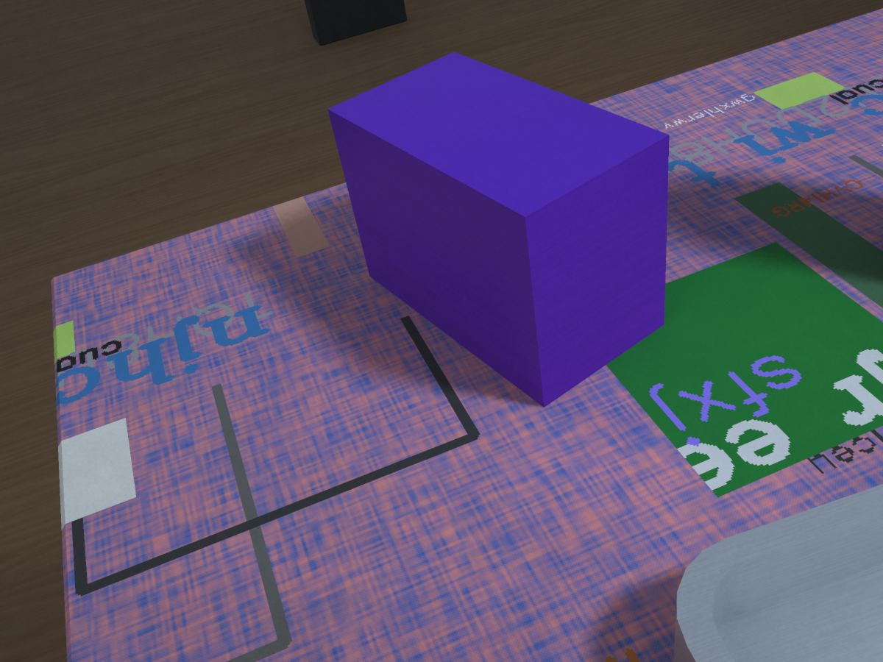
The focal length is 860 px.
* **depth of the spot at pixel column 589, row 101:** 212.4 cm.
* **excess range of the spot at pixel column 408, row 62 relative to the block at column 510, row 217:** 223.0 cm.
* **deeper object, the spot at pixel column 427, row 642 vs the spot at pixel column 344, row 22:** The spot at pixel column 344, row 22.
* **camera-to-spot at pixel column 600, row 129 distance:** 25.8 cm.
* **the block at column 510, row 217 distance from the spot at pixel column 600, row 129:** 4.8 cm.
